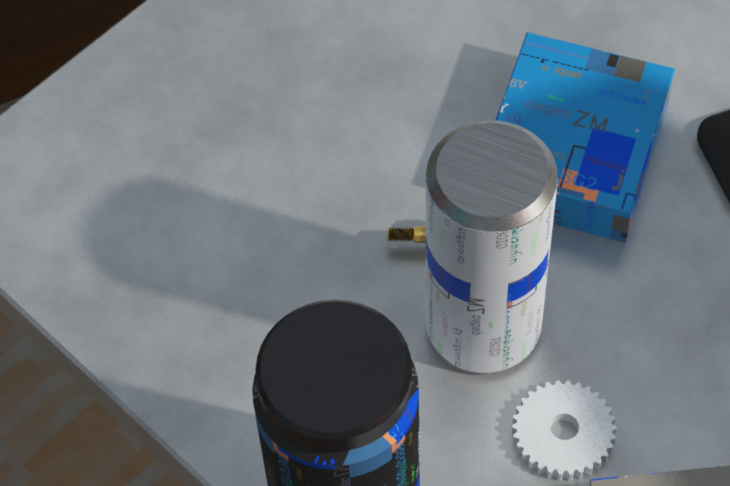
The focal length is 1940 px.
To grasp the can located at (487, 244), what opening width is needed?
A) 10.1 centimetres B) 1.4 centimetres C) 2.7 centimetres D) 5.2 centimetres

D)

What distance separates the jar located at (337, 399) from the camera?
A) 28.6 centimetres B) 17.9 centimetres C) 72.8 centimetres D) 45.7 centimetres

C)

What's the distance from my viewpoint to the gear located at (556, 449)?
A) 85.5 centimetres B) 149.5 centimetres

A)

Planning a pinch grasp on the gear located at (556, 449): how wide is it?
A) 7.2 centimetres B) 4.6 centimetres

B)

